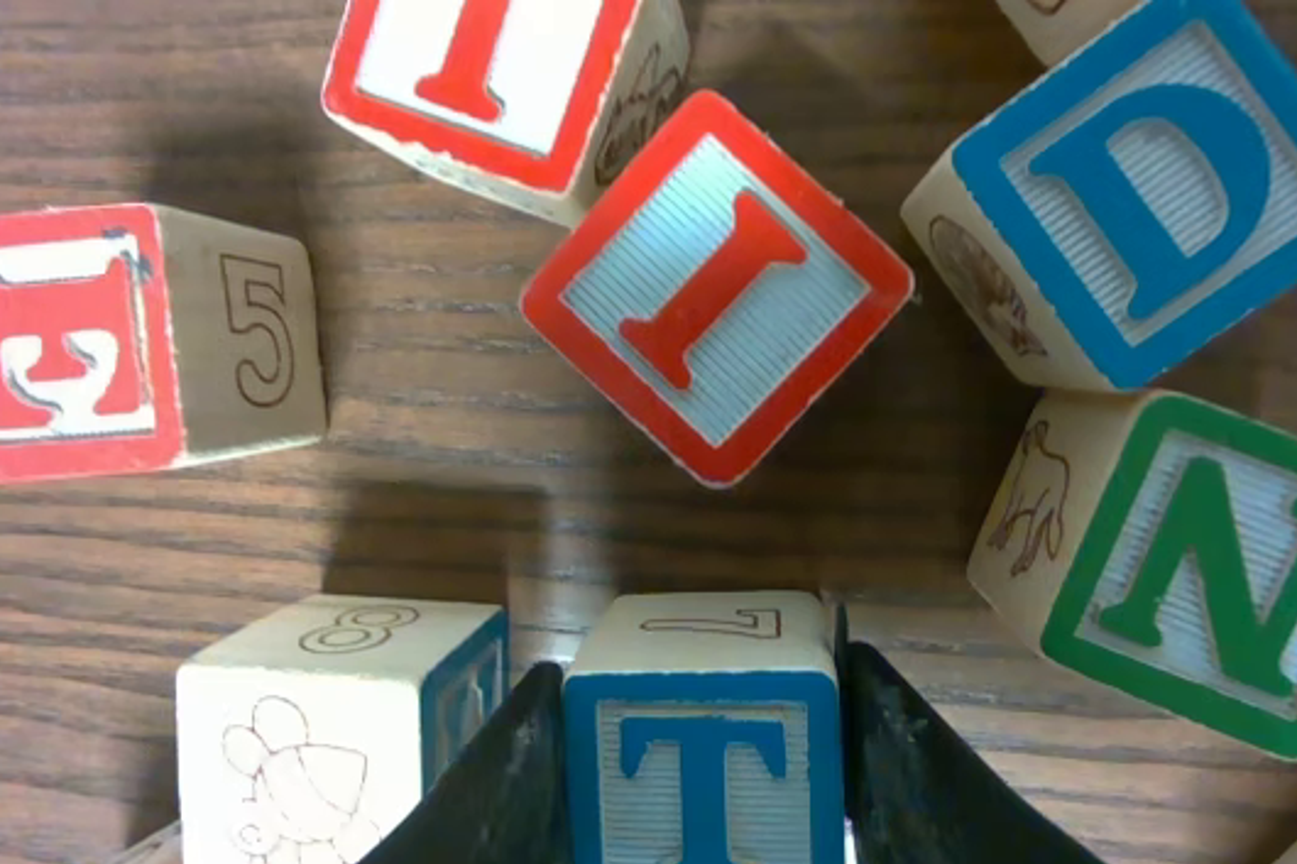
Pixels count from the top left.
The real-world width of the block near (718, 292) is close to 1.2 inches.
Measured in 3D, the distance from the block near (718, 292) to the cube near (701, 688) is 1.6 inches.
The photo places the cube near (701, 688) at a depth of 3.0 inches.
